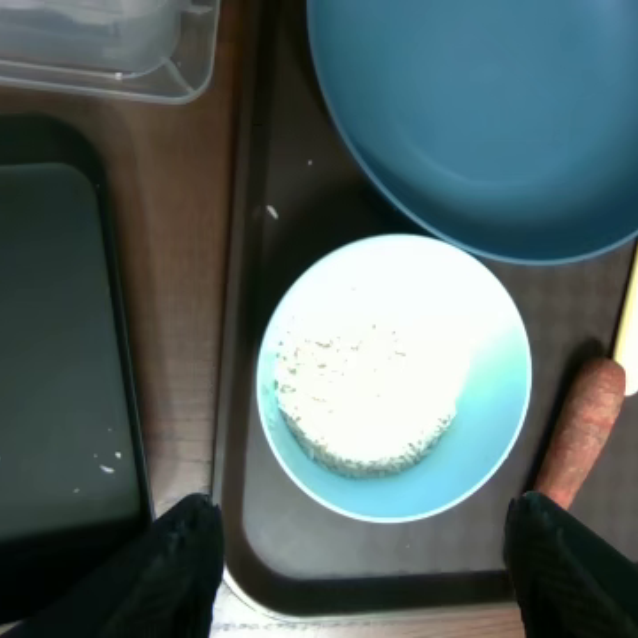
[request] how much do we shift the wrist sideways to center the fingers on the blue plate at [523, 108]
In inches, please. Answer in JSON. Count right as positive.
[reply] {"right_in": 3.3}
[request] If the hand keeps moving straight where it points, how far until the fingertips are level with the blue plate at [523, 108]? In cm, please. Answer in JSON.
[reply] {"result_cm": 24.5}
